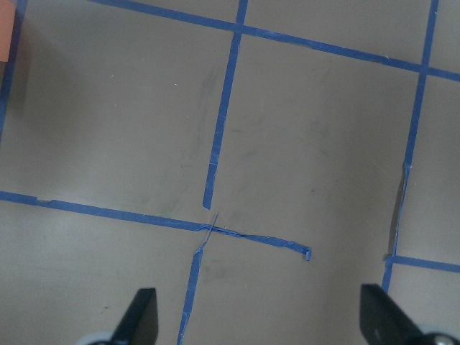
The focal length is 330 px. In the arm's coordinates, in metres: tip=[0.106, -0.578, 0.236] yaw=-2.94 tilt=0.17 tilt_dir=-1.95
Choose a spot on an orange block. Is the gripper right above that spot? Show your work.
Orange block: pixel (5, 14)
Where the gripper would land: (223, 227)
Error right in the image: about -0.233 m
Error up in the image: about 0.238 m
Image right, in the arm's axes = (cos(yaw), sin(yaw)) = (cos(-2.94), sin(-2.94)) = (-0.980, -0.200)
Image up, in the arm's axes = (-sin(yaw), cos(yaw)) = (0.200, -0.980)
Move = error right * image right + error up * image up = -0.233 * (-0.980, -0.200) + 0.238 * (0.200, -0.980) = (0.276, -0.187) m
Target = tip + move = (0.106, -0.578) + (0.276, -0.187) = (0.382, -0.765) m
Length of the move = sqrt(0.276^2 + (-0.187)^2) = 0.333 m
Lined up (within 0.02 m)? 0.333 >= 0.02, so no
